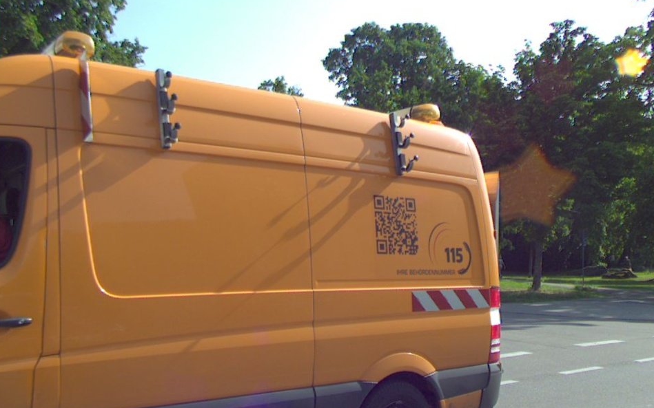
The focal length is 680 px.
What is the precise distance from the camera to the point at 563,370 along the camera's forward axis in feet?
30.6

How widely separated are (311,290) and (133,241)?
1.17 metres

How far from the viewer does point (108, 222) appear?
11.8 feet

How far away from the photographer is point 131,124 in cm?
378

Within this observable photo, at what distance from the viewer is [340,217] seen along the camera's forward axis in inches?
178

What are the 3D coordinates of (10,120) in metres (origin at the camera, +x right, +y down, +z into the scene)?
(-1.55, -0.39, 3.42)

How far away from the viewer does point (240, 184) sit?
4.13 metres

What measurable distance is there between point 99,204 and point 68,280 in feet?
1.38

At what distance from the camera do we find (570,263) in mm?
75705

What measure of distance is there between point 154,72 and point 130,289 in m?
1.21

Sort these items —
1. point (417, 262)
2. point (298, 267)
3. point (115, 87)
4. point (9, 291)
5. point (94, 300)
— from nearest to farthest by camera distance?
1. point (9, 291)
2. point (94, 300)
3. point (115, 87)
4. point (298, 267)
5. point (417, 262)

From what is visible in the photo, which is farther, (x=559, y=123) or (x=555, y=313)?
(x=559, y=123)

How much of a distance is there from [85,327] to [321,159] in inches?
72.4

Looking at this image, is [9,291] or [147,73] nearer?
[9,291]

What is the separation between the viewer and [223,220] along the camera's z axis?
13.2ft

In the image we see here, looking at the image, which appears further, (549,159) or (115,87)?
(549,159)

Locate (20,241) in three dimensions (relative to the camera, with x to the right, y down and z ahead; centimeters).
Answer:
(-157, 19, 352)

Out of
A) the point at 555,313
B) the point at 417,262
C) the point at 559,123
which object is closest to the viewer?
the point at 417,262

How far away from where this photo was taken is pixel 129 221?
12.0 feet

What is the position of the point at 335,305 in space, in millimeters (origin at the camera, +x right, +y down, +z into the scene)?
(52, 633, 4357)

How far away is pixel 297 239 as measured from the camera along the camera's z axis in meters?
4.28

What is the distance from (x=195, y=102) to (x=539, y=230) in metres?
28.9

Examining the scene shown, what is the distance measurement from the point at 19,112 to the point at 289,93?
5.49 feet
